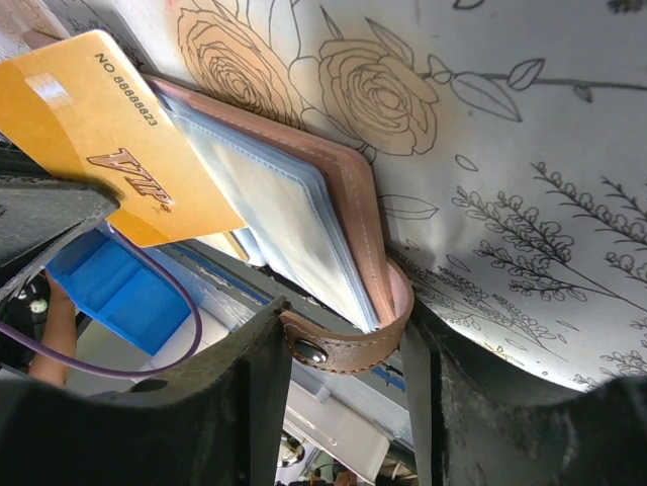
Prompt: The surface at (x=553, y=219) and the surface at (x=541, y=294): which is further from the camera?
Response: the surface at (x=541, y=294)

Prompt: What's the z-distance of the surface at (x=157, y=387) from the camera?
Response: 73 mm

Prompt: Checking: how far is the surface at (x=389, y=21) from my camera right now?
Response: 65 mm

